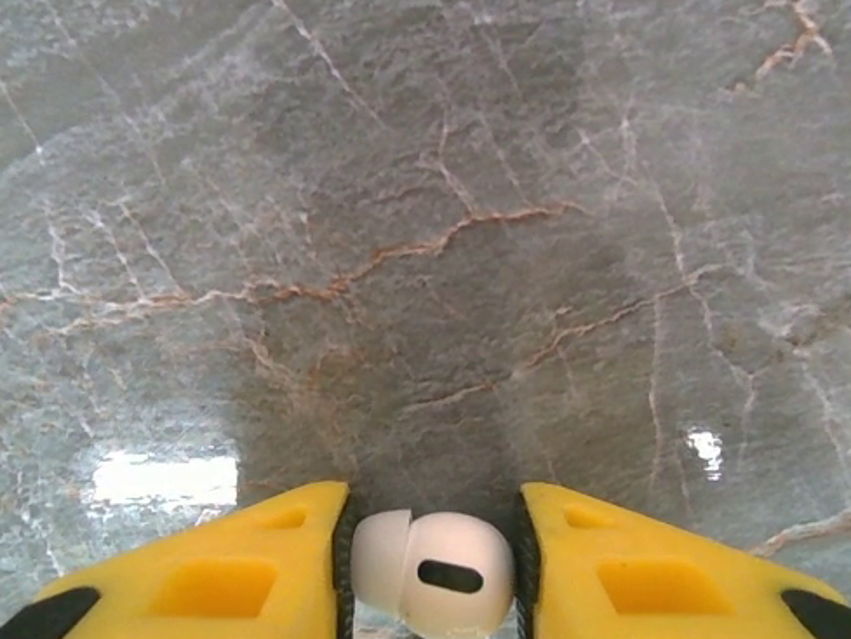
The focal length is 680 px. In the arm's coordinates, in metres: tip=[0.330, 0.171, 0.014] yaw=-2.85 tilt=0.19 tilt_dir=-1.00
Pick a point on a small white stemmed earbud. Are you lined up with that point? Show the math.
Small white stemmed earbud: pixel (435, 570)
Where the gripper would land: (439, 515)
Gap right in the image ≈ 0.000 m
Gap up in the image ≈ -0.001 m
Image right, in the arm's axes = (cos(yaw), sin(yaw)) = (cos(-2.85), sin(-2.85)) = (-0.958, -0.287)
Image up, in the arm's axes = (-sin(yaw), cos(yaw)) = (0.287, -0.958)
Move = gap right × image right + gap up × image up = 0.000 × (-0.958, -0.287) + (-0.001) × (0.287, -0.958) = (0.000, 0.001) m
Goal = tip + move = (0.330, 0.171) + (0.000, 0.001) = (0.330, 0.172) m
Distance to move = √(0.000² + 0.001²) = 0.001 m
Lined up (within 0.02 m)? 0.001 < 0.02, so yes
